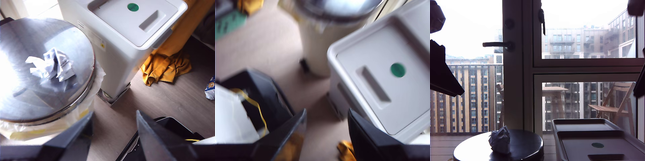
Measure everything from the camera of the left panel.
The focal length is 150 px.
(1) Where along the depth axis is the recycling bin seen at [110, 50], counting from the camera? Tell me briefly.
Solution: 0.469 m or so.
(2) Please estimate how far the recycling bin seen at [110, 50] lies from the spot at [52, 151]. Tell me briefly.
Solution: Roughly 0.428 m.
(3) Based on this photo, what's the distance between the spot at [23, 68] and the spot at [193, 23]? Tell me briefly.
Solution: Just about 0.870 m.
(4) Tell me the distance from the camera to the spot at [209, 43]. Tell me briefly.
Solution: About 1.242 m from the camera.
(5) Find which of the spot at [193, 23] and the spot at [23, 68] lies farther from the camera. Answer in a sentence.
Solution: The spot at [193, 23] is deeper.
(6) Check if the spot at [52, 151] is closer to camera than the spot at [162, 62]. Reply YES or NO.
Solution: YES.
